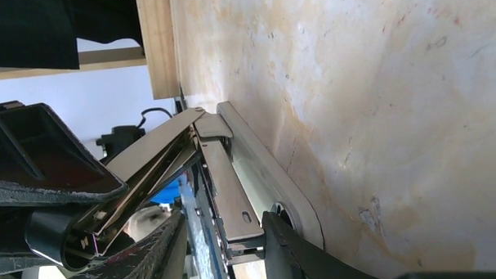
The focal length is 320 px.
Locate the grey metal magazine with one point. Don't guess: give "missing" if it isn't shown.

(x=228, y=189)

